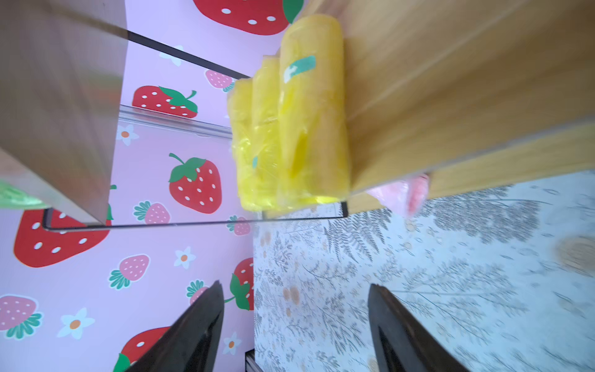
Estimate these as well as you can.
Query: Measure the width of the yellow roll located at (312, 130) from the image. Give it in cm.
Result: The yellow roll located at (312, 130) measures 5.0 centimeters across.
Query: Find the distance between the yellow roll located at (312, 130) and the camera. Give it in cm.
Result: Measured from the camera, the yellow roll located at (312, 130) is 14.1 centimeters away.
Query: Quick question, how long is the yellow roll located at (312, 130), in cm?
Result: Judging from the image, the yellow roll located at (312, 130) is about 13.3 centimeters long.
